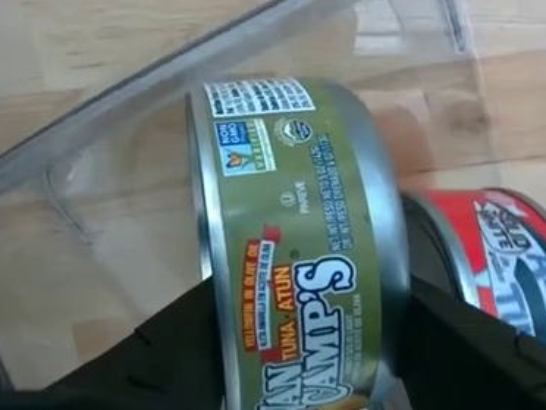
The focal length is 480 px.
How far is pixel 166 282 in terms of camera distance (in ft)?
0.592

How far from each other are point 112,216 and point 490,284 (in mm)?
120

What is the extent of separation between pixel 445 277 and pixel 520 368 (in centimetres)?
4.3

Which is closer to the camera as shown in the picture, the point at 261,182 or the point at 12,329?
the point at 261,182

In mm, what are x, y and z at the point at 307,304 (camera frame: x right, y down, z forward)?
(6, 17, 81)

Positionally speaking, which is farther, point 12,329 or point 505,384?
point 12,329

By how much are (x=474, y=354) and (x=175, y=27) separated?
11.6cm

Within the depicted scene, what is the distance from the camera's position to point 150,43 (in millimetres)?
139

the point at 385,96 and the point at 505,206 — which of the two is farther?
the point at 385,96

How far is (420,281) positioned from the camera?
98 mm

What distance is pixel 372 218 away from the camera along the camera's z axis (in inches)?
3.30

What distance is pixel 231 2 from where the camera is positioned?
5.41 inches

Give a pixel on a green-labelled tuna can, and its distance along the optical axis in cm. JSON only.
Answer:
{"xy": [295, 216], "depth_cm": 8.1}

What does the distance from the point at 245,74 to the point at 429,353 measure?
0.325ft

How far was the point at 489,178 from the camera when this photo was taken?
0.183m

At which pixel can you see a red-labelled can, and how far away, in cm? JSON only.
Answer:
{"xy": [515, 268], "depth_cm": 10.6}

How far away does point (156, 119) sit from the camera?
150mm

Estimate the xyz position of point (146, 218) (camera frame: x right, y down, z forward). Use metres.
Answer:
(-0.045, 0.005, 0.166)

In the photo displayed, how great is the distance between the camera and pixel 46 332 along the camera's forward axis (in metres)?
0.182
